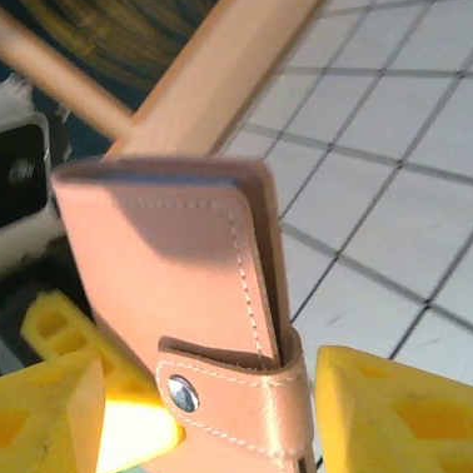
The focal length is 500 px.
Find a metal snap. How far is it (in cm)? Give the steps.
Position in the image: (180, 391)
Endpoints: (169, 380), (197, 408)
Span in pixels = √((197 - 169)² + (408 - 380)²) = 40 px
Real span ≈ 1.0 cm
Depth = focal length · real span / span in pixels = 500 · 1.0 / 40 = 12.5 cm
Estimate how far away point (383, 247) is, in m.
0.404
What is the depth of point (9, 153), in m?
0.168
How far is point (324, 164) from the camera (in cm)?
52.0
